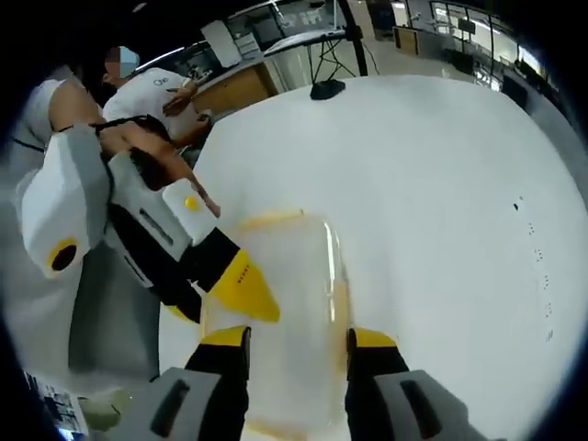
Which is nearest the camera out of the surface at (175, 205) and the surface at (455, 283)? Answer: The surface at (175, 205)
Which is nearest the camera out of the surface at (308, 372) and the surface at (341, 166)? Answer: The surface at (308, 372)
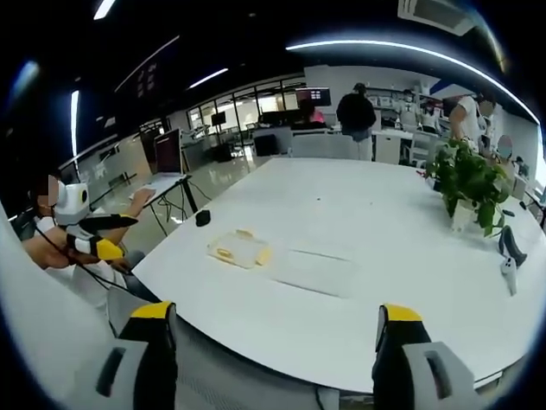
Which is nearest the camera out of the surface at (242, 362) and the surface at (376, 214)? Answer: The surface at (242, 362)
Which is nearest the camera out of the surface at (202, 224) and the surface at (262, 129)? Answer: The surface at (202, 224)
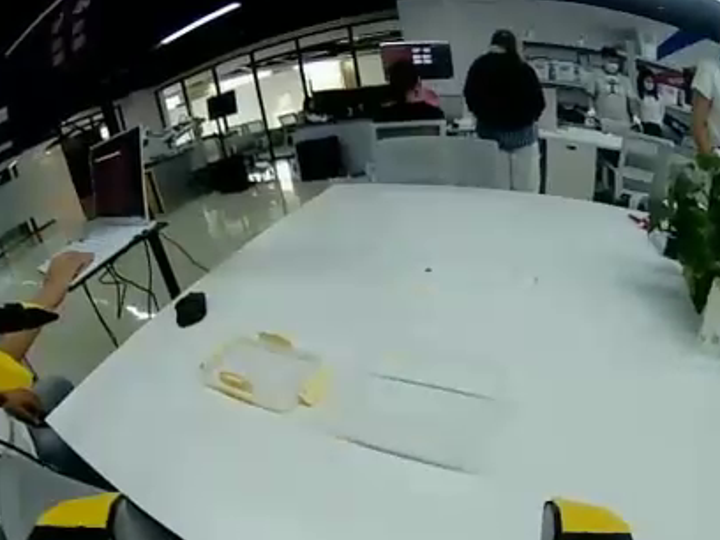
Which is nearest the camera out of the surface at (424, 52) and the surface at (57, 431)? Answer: The surface at (57, 431)
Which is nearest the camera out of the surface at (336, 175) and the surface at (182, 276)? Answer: The surface at (182, 276)
